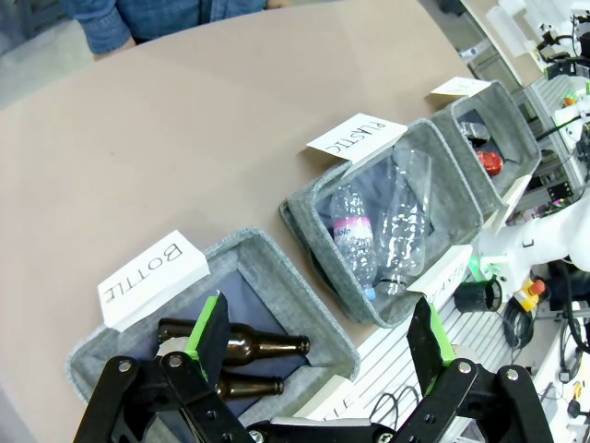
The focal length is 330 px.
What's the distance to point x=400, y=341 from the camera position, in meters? 0.675
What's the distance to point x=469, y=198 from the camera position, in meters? 0.522
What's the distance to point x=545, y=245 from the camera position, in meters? 0.629
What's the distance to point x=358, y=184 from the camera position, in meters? 0.538
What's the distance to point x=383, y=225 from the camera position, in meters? 0.540
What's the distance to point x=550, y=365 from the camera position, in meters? 0.735
